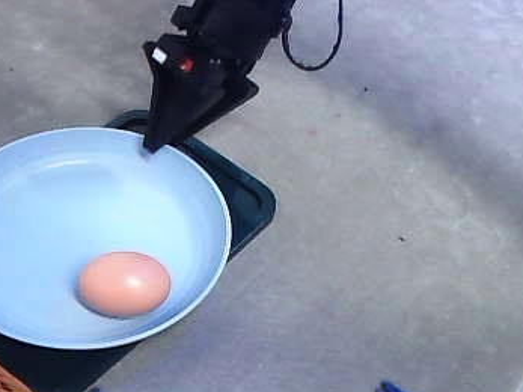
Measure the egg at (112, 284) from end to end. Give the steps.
Actual size ≈ 6.2 cm
Opposite edges: (77, 284), (169, 284)
Apparent size = 169 - 77 = 92 px
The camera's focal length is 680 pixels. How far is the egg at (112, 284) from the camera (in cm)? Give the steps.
Depth = focal length · actual size / apparent size = 680 · 6.2 / 92 = 45.8 cm
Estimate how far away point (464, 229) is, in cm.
57.7
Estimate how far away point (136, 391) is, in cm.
44.3
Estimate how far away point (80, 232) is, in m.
0.517
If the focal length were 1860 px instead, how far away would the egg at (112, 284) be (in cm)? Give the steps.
Depth = focal length · actual size / apparent size = 1860 · 6.2 / 92 = 125.3 cm
